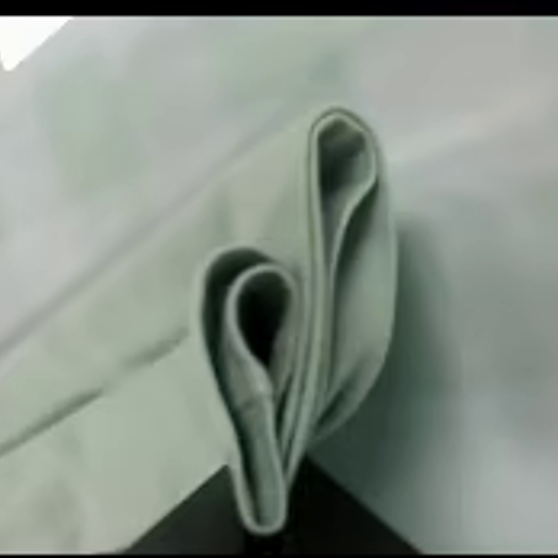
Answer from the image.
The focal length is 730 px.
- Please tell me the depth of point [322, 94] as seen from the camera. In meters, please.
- Approximately 0.186m.
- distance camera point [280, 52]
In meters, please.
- Approximately 0.193m.
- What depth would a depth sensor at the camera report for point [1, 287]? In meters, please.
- Approximately 0.276m.
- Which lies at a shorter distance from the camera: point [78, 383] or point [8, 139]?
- Point [78, 383].
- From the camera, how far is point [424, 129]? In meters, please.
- Approximately 0.171m.
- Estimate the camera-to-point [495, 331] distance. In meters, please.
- Approximately 0.166m.
